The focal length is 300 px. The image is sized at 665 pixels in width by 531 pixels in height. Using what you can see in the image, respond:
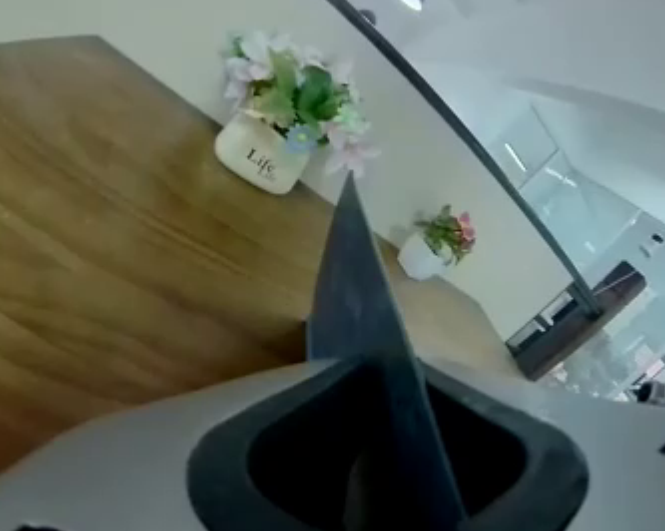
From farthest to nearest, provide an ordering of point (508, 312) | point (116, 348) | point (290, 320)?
point (508, 312), point (290, 320), point (116, 348)

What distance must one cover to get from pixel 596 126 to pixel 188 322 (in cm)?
461.9

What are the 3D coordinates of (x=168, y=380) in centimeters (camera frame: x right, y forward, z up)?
(-9.5, 16.8, -6.8)

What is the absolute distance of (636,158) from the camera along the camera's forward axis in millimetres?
2305

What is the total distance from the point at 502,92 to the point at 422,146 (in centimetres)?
344.8

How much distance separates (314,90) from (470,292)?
0.645 metres

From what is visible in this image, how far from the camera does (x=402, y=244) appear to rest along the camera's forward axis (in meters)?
0.624

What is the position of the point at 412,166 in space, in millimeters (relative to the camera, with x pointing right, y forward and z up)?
(146, 518, 181)

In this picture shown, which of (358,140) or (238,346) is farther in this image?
(358,140)

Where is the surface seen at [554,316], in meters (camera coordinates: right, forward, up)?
(0.954, 1.116, -0.260)

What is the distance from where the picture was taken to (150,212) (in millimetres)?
238

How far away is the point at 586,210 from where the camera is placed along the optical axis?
2967 mm

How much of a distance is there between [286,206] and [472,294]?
1.893 feet

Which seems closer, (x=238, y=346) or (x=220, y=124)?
(x=238, y=346)

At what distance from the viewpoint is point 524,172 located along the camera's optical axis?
3.385m

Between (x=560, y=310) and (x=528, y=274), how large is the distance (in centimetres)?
60.1

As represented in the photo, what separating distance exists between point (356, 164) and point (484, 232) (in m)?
0.437

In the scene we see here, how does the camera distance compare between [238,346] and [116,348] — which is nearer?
[116,348]

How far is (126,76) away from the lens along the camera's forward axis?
329 mm

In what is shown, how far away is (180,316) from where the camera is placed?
20.2 centimetres

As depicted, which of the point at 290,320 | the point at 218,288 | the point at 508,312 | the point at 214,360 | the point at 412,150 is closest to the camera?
the point at 214,360

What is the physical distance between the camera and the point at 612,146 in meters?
2.588

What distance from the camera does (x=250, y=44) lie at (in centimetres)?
27.1
